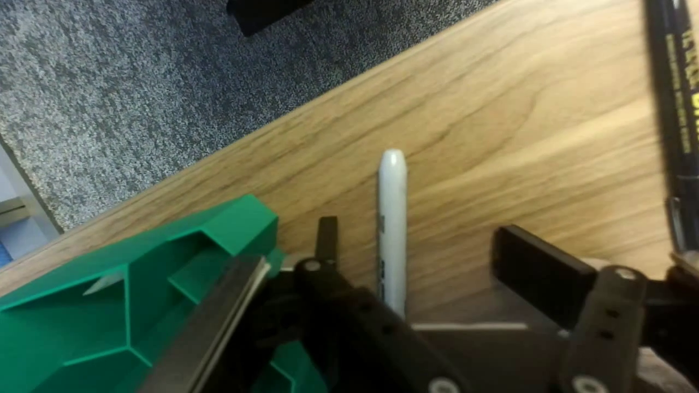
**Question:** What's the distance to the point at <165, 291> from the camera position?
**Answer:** Roughly 142 millimetres.

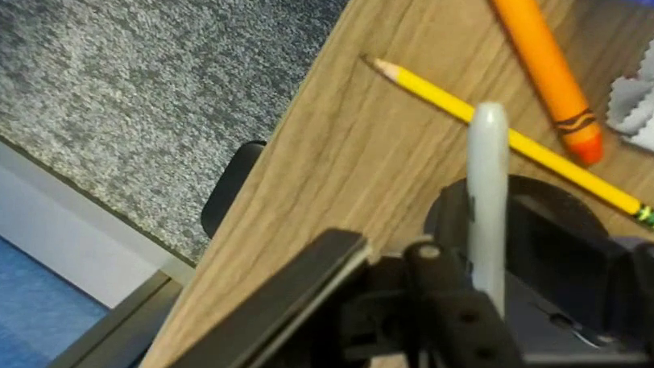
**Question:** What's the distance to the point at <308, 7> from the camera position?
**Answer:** Roughly 1019 millimetres.

